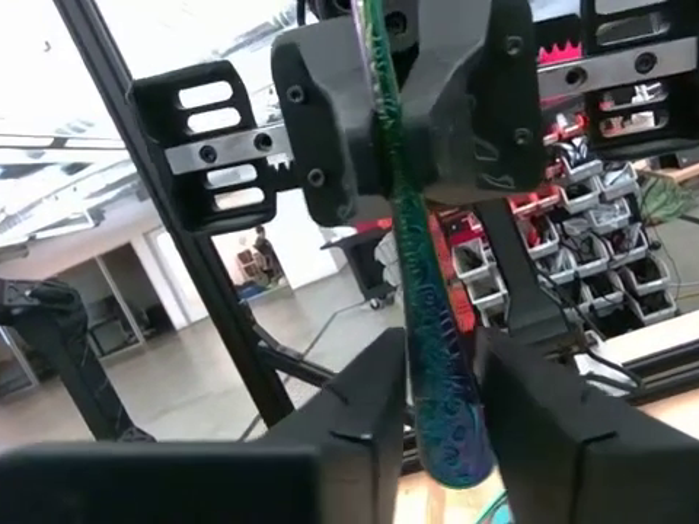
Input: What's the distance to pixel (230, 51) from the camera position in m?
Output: 3.87 m.
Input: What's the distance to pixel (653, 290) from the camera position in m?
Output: 1.99 m.
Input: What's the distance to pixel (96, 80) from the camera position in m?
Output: 0.58 m.
